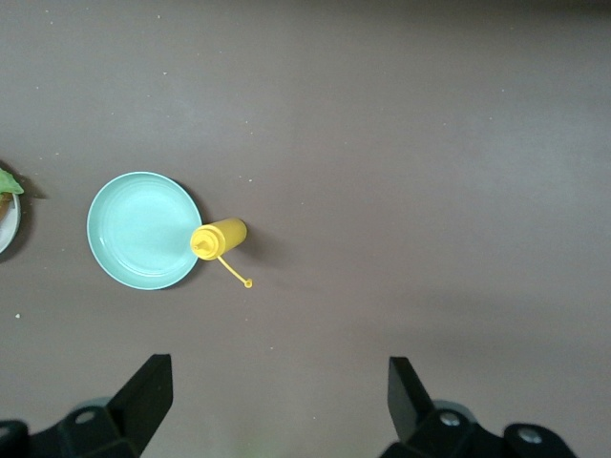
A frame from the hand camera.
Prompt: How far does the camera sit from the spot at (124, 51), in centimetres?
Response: 60.5

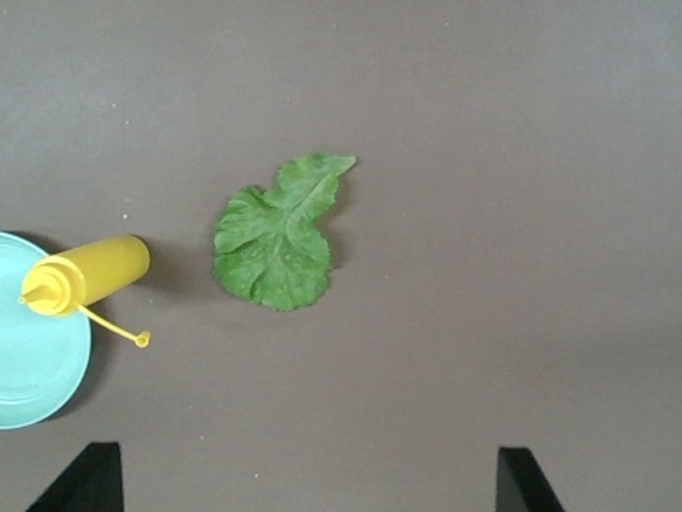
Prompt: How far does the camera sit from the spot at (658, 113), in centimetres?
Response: 56.4

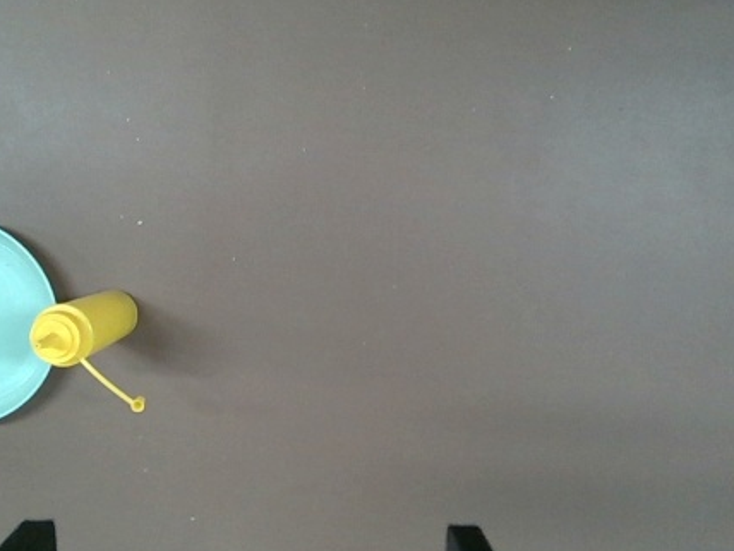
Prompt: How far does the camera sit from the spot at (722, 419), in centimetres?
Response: 66.9

